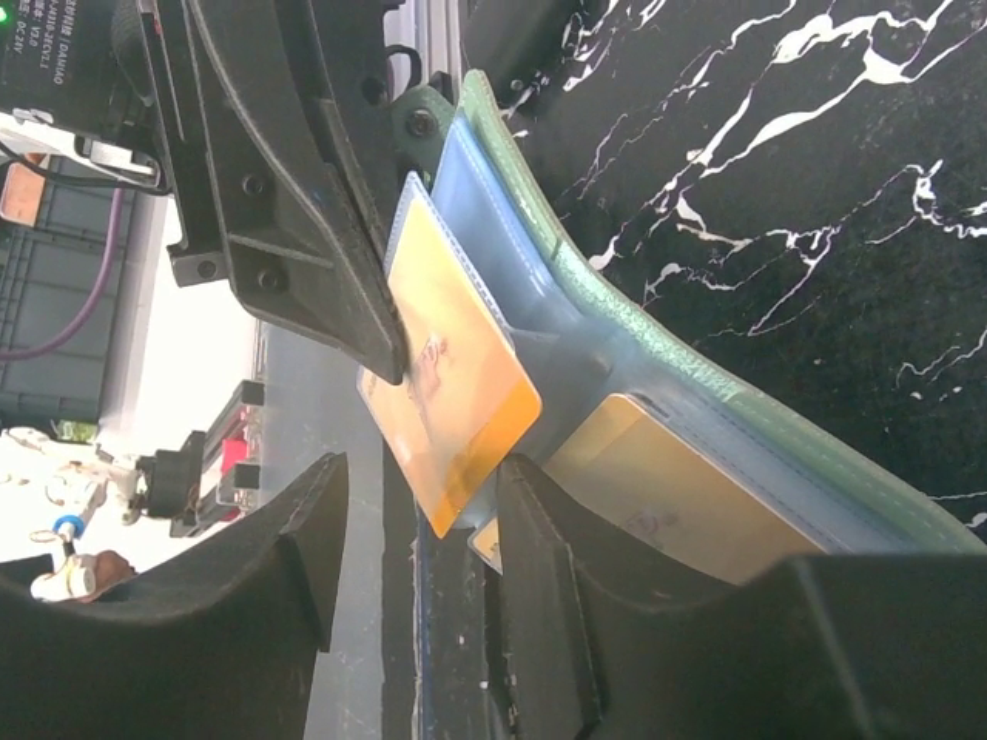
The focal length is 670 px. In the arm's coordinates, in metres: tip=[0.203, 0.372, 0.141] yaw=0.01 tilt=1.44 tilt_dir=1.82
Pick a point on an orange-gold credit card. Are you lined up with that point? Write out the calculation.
Orange-gold credit card: at (454, 417)
Going straight down, the gripper lands at: (453, 465)
Offset right in the image: about 0.008 m
Offset up in the image: about 0.008 m
Image right, in the arm's axes = (cos(yaw), sin(yaw)) = (cos(0.01), sin(0.01)) = (1.000, 0.010)
Image up, in the arm's axes = (-sin(yaw), cos(yaw)) = (-0.010, 1.000)
Move = offset right * image right + offset up * image up = 0.008 * (1.000, 0.010) + 0.008 * (-0.010, 1.000) = (0.008, 0.008) m
Target = tip + move = (0.203, 0.372) + (0.008, 0.008) = (0.211, 0.380) m
Distance to move = sqrt(0.008^2 + 0.008^2) = 0.011 m
Lined up (within 0.02 m)? 0.011 < 0.02, so yes
